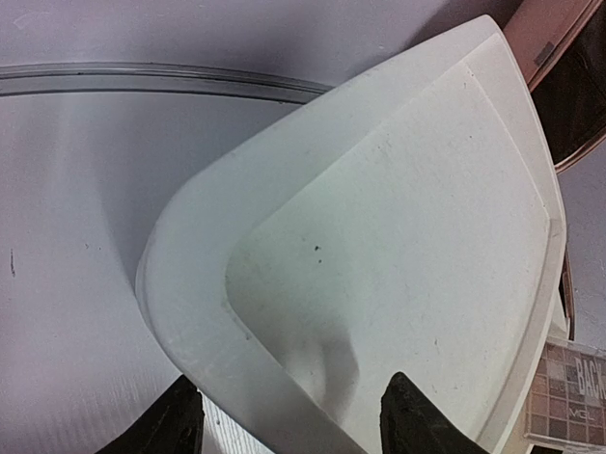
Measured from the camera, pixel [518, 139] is 8 inches away.
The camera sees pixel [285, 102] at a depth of 16 inches.
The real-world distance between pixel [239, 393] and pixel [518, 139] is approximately 10 inches.
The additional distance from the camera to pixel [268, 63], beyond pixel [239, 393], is 13 inches.
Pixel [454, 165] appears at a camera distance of 6 inches.
